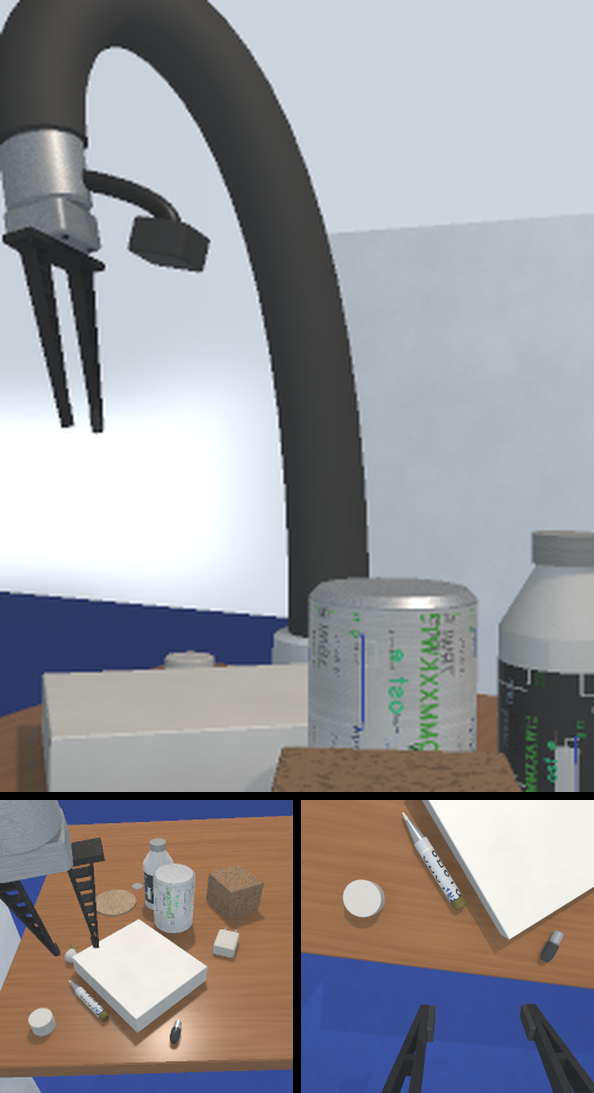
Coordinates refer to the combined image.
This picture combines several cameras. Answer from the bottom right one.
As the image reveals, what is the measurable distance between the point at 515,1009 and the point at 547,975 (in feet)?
2.720

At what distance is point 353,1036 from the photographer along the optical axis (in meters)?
1.071

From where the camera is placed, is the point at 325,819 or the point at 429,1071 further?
the point at 429,1071

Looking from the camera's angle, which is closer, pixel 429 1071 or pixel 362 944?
pixel 362 944

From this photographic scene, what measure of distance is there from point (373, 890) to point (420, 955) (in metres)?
0.079

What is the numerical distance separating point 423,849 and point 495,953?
0.412ft

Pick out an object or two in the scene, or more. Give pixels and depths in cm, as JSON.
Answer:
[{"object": "marker", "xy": [436, 866], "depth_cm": 26.2}, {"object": "box", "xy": [534, 852], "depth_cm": 24.5}, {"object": "plug", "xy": [551, 946], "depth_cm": 28.4}, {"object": "cylinder", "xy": [363, 898], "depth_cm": 25.5}]

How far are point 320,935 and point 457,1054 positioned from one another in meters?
0.950

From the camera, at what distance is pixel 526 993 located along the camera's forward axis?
108.1cm

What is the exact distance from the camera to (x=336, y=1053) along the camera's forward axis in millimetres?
1078

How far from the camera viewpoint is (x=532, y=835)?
243 mm

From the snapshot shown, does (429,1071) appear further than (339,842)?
Yes

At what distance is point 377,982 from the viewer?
1038mm

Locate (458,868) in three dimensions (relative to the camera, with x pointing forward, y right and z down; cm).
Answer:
(27.7, 1.1, -7.7)

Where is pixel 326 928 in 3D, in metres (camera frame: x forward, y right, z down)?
(0.280, -0.119, -0.018)

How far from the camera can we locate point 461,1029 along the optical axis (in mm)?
1092

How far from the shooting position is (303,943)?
0.925ft

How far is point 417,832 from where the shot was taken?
0.847ft
